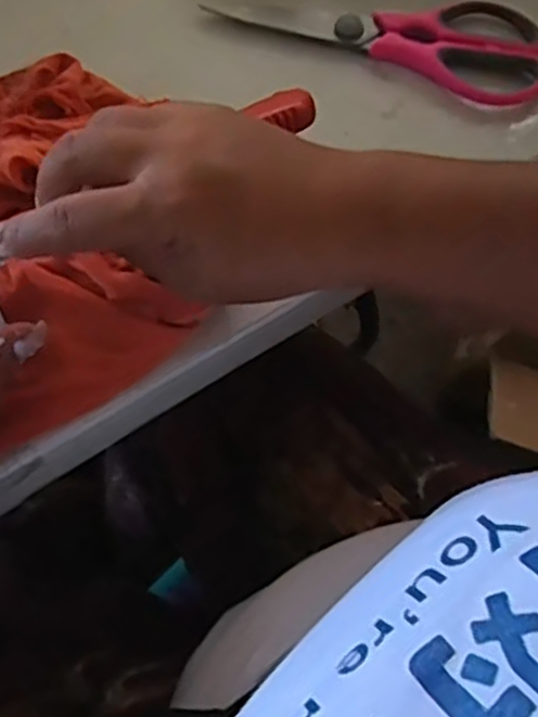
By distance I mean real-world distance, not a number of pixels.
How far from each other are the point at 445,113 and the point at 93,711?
0.388m

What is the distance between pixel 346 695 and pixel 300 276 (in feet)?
0.447

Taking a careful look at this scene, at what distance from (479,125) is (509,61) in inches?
1.79

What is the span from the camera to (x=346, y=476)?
478 mm

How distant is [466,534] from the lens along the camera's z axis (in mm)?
265

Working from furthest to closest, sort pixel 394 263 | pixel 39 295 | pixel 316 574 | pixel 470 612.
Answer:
1. pixel 316 574
2. pixel 39 295
3. pixel 394 263
4. pixel 470 612

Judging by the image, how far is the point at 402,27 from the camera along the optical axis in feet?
1.458

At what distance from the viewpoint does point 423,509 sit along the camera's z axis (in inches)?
18.29

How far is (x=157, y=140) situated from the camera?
26.8cm

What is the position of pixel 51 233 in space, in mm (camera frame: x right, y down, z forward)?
(-77, -44, 263)

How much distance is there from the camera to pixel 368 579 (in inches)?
11.19

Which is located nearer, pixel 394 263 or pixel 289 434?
pixel 394 263

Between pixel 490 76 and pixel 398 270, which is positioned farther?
pixel 490 76

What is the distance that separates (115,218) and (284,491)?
26.7 cm

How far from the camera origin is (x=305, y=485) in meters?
0.481

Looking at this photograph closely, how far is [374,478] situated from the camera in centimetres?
47.4

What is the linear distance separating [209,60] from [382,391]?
0.791 feet

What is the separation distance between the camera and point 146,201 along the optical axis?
0.257m

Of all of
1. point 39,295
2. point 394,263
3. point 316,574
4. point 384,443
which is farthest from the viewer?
point 384,443

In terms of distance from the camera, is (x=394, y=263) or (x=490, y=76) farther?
(x=490, y=76)

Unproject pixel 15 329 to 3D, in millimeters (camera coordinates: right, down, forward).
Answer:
(-106, -13, 315)

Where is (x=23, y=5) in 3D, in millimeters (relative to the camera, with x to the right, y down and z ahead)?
(-148, -213, 438)

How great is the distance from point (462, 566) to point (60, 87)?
298 millimetres
